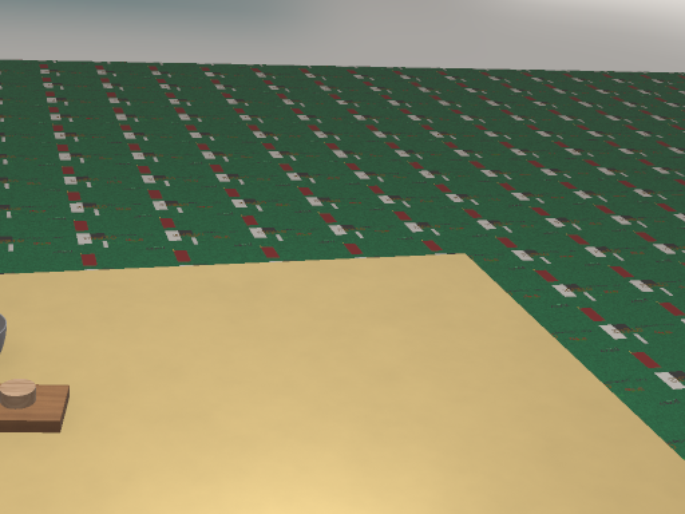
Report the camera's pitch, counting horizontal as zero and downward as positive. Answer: approximately 23°
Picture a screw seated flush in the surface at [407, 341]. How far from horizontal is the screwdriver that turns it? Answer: approximately 90°
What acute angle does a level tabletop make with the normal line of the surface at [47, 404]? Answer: approximately 90°
